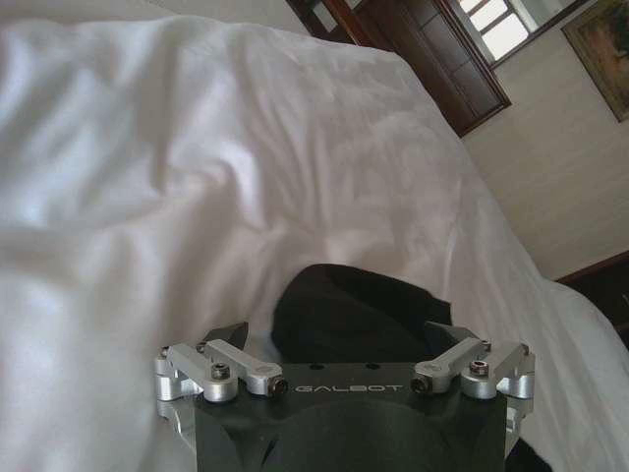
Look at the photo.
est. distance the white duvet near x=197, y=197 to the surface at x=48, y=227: 3.4 in
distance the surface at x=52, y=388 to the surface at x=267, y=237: 6.0 in
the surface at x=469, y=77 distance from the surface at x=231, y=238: 109.7 in
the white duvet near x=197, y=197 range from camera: 9.4 in
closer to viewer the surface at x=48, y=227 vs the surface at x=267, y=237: the surface at x=48, y=227
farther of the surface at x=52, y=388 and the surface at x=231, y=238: the surface at x=231, y=238
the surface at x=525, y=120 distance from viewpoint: 116.4 in
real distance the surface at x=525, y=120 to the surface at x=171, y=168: 130.8 in
